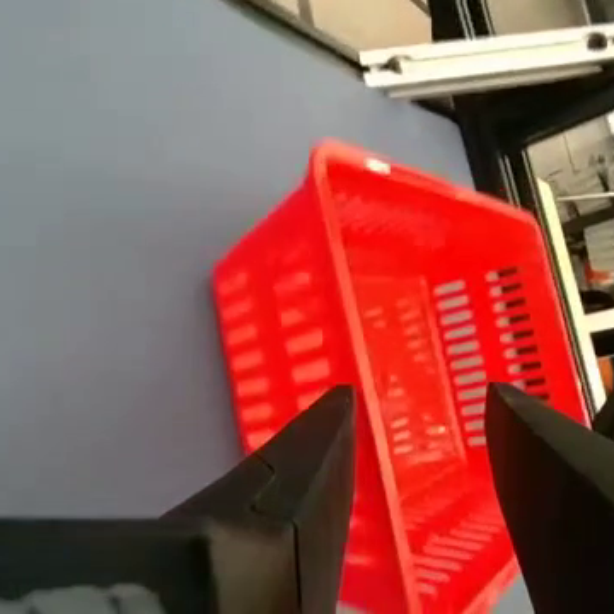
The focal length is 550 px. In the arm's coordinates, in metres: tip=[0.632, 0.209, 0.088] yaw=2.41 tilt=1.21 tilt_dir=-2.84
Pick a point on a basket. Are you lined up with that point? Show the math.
Basket: at (398, 359)
Where the gripper would land if lowered vertically: (204, 461)
Offset right in the image ≈ 0.076 m
Offset up in the image ≈ 0.059 m
Image right, in the arm's axes = (cos(yaw), sin(yaw)) = (cos(2.41), sin(2.41)) = (-0.744, 0.668)
Image up, in the arm's axes = (-sin(yaw), cos(yaw)) = (-0.668, -0.744)
Move = offset right · image right + offset up · image up = 0.076 · (-0.744, 0.668) + 0.059 · (-0.668, -0.744) = (-0.096, 0.007) m
Target = tip + move = (0.632, 0.209) + (-0.096, 0.007) = (0.536, 0.216) m
Length of the move = √((-0.096)² + 0.007²) = 0.096 m
Lined up (within 0.02 m)? 0.096 ≥ 0.02, so no
